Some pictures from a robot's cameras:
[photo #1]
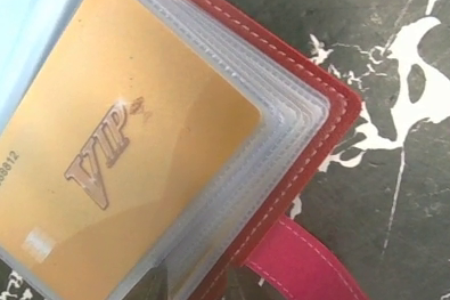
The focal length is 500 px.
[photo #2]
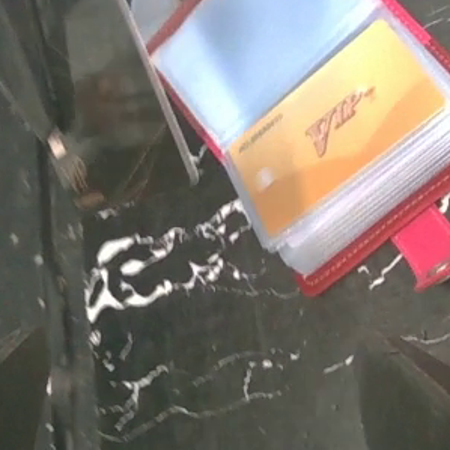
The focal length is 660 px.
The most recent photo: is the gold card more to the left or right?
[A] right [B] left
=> A
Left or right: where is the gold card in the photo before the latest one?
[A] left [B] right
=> A
